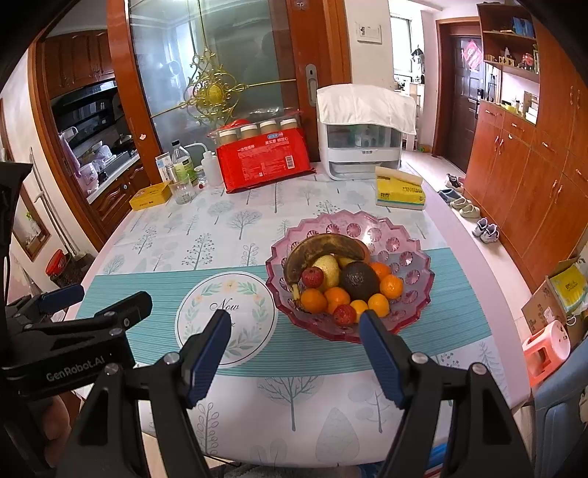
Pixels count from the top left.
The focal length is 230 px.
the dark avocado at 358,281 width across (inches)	2
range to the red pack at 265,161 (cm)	66
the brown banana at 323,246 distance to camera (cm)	34
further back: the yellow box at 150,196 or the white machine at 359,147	yellow box
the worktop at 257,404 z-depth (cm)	27
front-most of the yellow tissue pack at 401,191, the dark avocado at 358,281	dark avocado
